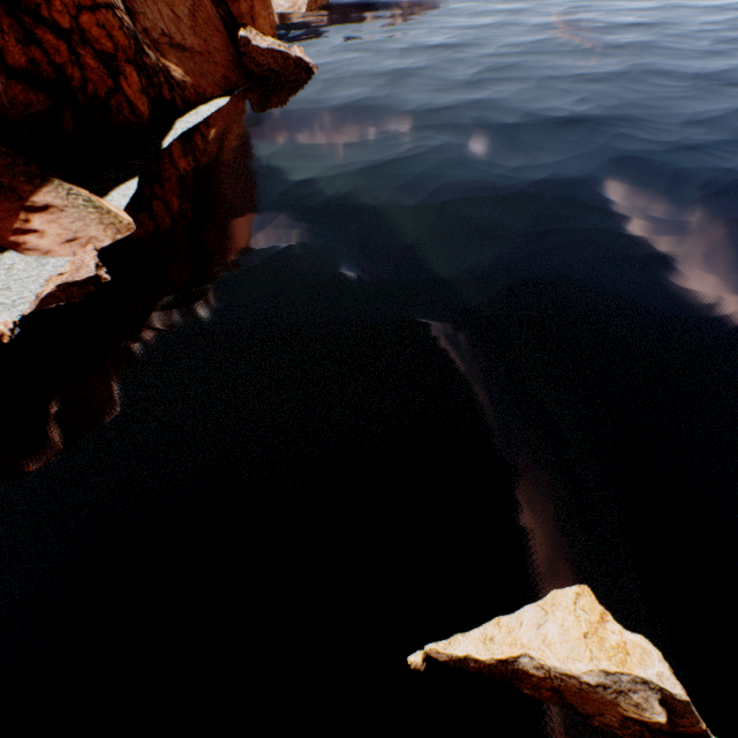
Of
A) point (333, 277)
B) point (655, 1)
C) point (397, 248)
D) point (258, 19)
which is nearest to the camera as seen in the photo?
point (333, 277)

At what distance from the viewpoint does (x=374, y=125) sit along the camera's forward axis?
821 inches

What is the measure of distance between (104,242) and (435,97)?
69.8ft

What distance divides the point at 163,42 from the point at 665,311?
30.0 meters

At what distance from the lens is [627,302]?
10.8m

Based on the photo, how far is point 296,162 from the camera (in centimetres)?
1802

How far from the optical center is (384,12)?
45000 mm

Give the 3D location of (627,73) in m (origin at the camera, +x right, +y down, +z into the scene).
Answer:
(17.77, -20.30, 25.33)

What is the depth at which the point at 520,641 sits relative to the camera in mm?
5660

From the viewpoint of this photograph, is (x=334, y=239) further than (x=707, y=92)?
No

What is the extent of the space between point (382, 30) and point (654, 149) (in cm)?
3420

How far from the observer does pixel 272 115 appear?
22.4 m

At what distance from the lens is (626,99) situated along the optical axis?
2192cm

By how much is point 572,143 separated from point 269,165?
588 inches

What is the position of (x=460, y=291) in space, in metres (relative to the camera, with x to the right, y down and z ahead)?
(2.84, -2.41, 11.43)

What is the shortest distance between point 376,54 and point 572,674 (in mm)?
40746

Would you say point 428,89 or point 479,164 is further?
point 428,89

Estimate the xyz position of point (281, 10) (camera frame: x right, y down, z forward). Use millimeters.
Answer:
(-11377, -46787, 48219)

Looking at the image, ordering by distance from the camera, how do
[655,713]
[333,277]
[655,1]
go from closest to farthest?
[655,713]
[333,277]
[655,1]

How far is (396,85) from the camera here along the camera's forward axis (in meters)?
25.5

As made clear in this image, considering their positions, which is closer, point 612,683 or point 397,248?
point 612,683

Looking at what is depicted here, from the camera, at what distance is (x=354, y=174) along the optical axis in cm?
1686

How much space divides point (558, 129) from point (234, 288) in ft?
62.2
